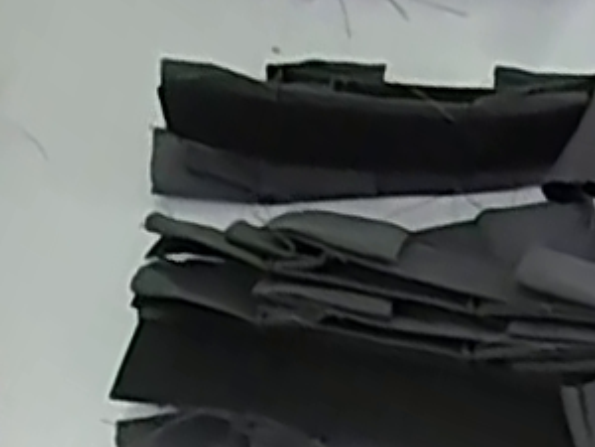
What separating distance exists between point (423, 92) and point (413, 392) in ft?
0.439

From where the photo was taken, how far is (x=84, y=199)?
547 millimetres

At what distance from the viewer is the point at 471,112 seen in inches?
19.35

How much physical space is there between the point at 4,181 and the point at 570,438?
294mm

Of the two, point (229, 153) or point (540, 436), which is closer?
point (540, 436)

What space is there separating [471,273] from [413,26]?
0.767 ft

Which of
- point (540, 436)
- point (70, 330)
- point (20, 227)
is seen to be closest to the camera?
point (540, 436)

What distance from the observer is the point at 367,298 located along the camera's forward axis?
0.444 m

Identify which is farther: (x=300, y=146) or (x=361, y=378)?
(x=300, y=146)

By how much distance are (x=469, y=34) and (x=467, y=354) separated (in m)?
0.264

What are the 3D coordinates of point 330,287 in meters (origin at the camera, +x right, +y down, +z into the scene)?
(0.013, 0.024, 0.448)

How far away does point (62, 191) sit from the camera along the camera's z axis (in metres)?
0.555

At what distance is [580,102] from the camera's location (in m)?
0.500

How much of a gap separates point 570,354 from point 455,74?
10.15 inches

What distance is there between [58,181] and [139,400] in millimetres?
145

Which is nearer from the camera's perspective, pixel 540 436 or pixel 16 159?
pixel 540 436

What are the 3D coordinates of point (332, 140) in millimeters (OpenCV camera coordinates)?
(16, -37, 524)

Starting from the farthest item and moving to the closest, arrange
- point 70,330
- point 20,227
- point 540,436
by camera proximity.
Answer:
point 20,227, point 70,330, point 540,436

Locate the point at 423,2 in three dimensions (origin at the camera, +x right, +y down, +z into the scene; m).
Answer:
(0.069, -0.120, 0.644)

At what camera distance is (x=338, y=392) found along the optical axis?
45.0 cm

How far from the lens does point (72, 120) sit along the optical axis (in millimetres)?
587

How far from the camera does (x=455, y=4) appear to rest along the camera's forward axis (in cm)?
64.9

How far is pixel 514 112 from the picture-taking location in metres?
0.491
